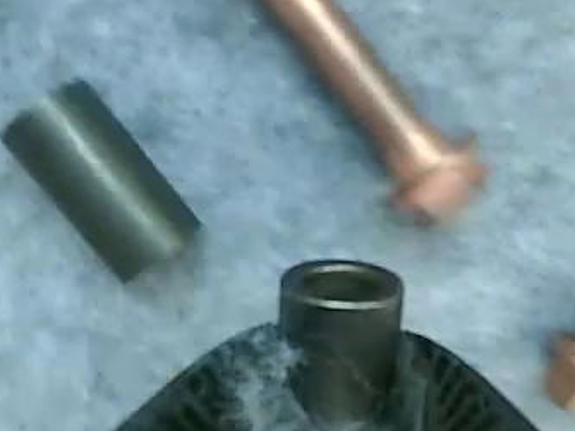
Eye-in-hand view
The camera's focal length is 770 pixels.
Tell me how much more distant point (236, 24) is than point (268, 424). 29 millimetres
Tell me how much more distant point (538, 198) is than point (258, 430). 25 millimetres
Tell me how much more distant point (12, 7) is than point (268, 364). 36 millimetres
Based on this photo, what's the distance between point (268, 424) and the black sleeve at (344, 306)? 21 millimetres
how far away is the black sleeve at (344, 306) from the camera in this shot 101 millimetres
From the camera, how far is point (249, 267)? 149 millimetres
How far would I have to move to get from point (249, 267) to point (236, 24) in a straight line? 45 millimetres
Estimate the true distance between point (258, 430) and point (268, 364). 9 millimetres
